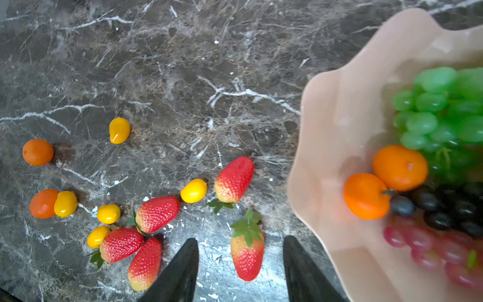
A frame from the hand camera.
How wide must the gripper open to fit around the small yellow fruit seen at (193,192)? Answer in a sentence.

The real width of the small yellow fruit seen at (193,192) is roughly 0.036 meters.

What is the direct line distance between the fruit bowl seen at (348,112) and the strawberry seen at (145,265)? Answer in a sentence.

In the real scene, the fruit bowl seen at (348,112) and the strawberry seen at (145,265) are separated by 0.306 meters, point to point.

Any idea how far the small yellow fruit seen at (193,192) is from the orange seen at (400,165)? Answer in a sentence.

The segment joining the small yellow fruit seen at (193,192) and the orange seen at (400,165) has a length of 0.228 meters.

